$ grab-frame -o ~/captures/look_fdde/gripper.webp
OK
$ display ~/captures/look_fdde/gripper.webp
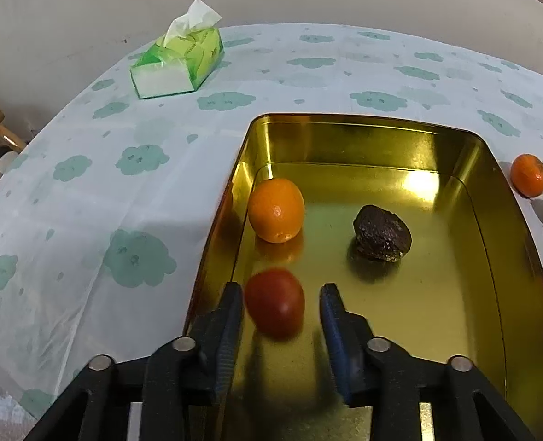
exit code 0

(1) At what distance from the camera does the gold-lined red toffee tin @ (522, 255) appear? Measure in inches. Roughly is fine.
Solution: In camera coordinates, the gold-lined red toffee tin @ (522, 255) has a depth of 5 inches.
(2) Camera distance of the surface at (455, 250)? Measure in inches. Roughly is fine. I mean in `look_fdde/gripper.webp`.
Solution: The scene depth at the surface at (455, 250) is 6 inches.
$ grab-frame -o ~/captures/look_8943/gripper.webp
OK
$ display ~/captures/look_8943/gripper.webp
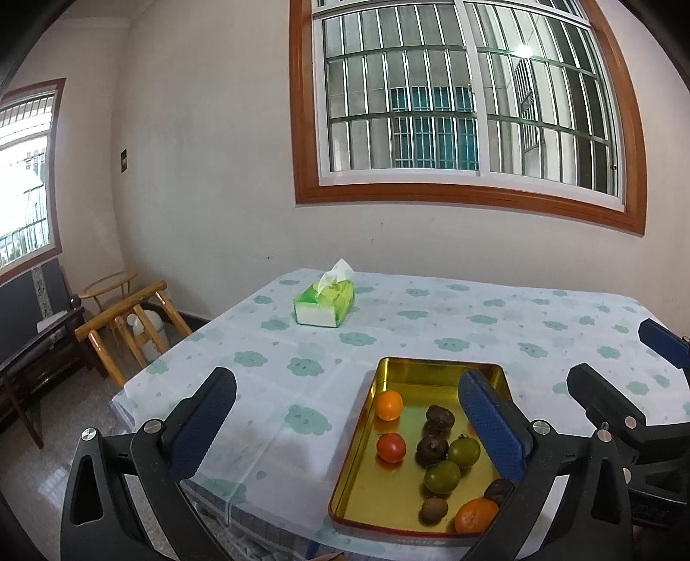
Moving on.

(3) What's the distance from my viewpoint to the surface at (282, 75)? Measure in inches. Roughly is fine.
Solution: The range from the camera to the surface at (282, 75) is 34 inches.
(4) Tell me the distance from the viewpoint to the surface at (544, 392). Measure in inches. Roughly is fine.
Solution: The picture puts the surface at (544, 392) at a depth of 12 inches.
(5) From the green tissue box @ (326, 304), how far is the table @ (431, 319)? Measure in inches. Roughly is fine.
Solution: The Euclidean distance from the green tissue box @ (326, 304) to the table @ (431, 319) measures 9 inches.
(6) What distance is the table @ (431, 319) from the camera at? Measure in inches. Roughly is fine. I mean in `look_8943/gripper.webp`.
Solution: The camera is separated from the table @ (431, 319) by 21 inches.
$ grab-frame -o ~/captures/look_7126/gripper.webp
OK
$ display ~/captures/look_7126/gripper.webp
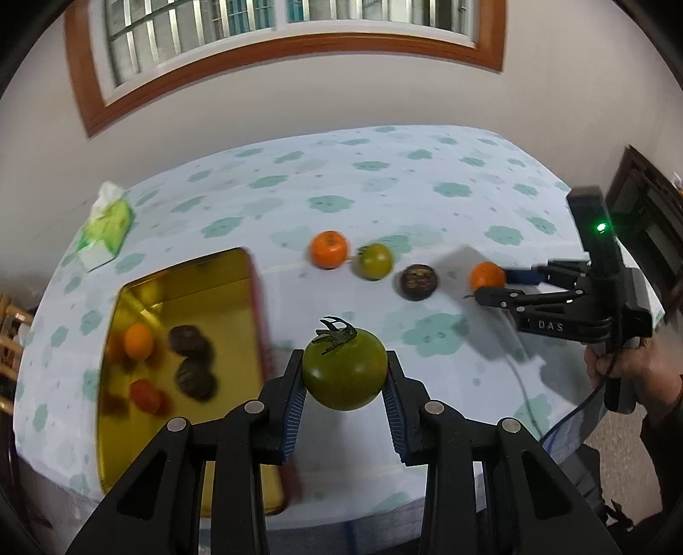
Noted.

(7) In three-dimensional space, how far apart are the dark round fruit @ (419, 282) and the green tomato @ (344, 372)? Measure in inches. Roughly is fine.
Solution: distance from the dark round fruit @ (419, 282) to the green tomato @ (344, 372) is roughly 7 inches
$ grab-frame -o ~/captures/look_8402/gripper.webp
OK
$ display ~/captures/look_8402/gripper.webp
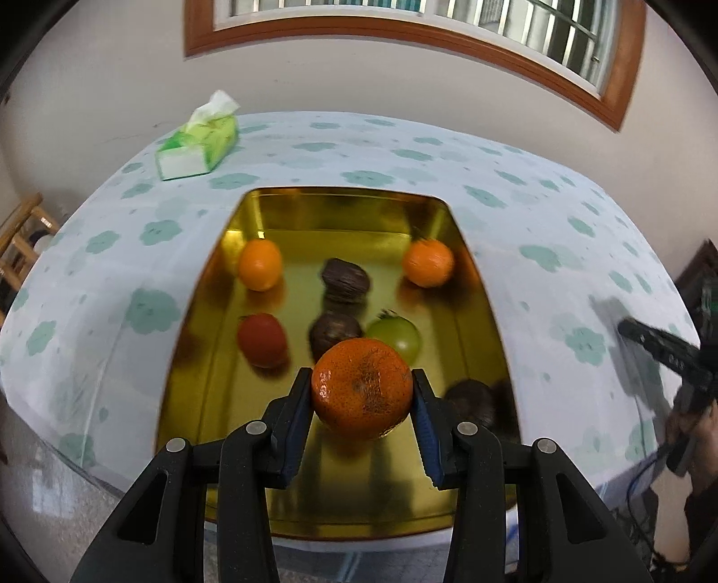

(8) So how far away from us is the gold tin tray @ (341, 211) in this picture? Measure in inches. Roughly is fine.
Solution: The gold tin tray @ (341, 211) has a depth from the camera of 9 inches.
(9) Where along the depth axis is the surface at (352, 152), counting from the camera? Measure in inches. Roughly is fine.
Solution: The camera is separated from the surface at (352, 152) by 15 inches.
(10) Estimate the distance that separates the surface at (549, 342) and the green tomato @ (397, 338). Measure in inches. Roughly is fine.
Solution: The straight-line distance between the surface at (549, 342) and the green tomato @ (397, 338) is 6 inches.
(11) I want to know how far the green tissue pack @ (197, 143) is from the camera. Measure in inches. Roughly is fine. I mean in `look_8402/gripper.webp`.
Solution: The distance between the lens and the green tissue pack @ (197, 143) is 11 inches.
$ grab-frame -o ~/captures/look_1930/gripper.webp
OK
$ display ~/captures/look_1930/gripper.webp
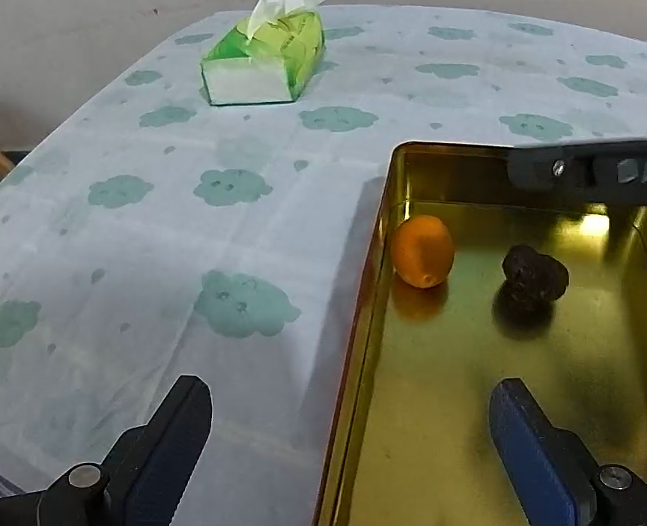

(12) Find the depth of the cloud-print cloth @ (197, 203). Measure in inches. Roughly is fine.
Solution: The picture puts the cloud-print cloth @ (197, 203) at a depth of 13 inches.
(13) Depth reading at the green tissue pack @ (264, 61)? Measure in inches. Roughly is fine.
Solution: Seen from the camera, the green tissue pack @ (264, 61) lies at a depth of 16 inches.
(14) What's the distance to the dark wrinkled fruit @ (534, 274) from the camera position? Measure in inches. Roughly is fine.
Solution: Seen from the camera, the dark wrinkled fruit @ (534, 274) lies at a depth of 9 inches.
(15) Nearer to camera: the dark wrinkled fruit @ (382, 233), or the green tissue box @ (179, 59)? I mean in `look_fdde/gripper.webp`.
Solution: Looking at the dark wrinkled fruit @ (382, 233) and the green tissue box @ (179, 59), the camera sits closer to the dark wrinkled fruit.
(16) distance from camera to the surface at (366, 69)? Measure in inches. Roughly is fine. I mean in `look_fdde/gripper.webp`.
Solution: The range from the camera to the surface at (366, 69) is 13 inches.
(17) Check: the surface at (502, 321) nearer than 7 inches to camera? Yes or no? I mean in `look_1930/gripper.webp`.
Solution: no
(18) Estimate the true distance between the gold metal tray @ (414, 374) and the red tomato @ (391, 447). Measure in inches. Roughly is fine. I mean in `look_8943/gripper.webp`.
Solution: In the real scene, the gold metal tray @ (414, 374) and the red tomato @ (391, 447) are separated by 5 inches, point to point.
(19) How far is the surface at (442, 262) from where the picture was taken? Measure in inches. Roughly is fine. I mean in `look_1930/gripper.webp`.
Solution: The camera sees the surface at (442, 262) at a depth of 9 inches.
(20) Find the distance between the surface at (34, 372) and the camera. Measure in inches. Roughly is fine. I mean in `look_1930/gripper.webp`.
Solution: The picture puts the surface at (34, 372) at a depth of 10 inches.
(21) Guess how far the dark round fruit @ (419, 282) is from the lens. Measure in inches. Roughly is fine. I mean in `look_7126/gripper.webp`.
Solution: The camera is separated from the dark round fruit @ (419, 282) by 10 inches.
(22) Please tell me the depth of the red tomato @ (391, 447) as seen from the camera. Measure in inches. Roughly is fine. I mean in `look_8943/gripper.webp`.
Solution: The red tomato @ (391, 447) lies at roughly 10 inches from the camera.
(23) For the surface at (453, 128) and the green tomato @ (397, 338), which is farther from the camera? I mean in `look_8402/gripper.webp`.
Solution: Seen from the camera, of the surface at (453, 128) and the green tomato @ (397, 338) the further one is the surface at (453, 128).
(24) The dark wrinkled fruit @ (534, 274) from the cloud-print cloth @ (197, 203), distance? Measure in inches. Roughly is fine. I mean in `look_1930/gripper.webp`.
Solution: The dark wrinkled fruit @ (534, 274) and the cloud-print cloth @ (197, 203) sit about 9 inches from each other.
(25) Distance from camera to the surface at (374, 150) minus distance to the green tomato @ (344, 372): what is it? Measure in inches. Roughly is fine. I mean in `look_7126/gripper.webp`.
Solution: The distance from the camera to the surface at (374, 150) exceeds that to the green tomato @ (344, 372) by 15 inches.
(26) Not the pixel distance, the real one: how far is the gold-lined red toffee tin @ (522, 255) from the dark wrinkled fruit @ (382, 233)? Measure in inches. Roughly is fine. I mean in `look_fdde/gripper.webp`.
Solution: The Euclidean distance from the gold-lined red toffee tin @ (522, 255) to the dark wrinkled fruit @ (382, 233) measures 4 inches.
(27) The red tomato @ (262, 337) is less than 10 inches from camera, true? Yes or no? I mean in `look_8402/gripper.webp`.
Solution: yes
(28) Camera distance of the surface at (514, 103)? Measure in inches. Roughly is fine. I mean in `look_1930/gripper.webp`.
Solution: The picture puts the surface at (514, 103) at a depth of 15 inches.
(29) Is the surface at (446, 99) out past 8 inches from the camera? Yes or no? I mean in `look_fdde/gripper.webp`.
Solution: yes
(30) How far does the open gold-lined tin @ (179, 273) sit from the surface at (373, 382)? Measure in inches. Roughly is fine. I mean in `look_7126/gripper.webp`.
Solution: The actual distance between the surface at (373, 382) and the open gold-lined tin @ (179, 273) is close to 10 inches.
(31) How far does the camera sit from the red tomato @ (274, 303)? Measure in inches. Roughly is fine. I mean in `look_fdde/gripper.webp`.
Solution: The range from the camera to the red tomato @ (274, 303) is 5 inches.
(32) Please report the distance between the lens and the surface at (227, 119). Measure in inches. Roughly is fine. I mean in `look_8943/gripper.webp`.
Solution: The z-distance from the camera to the surface at (227, 119) is 41 inches.
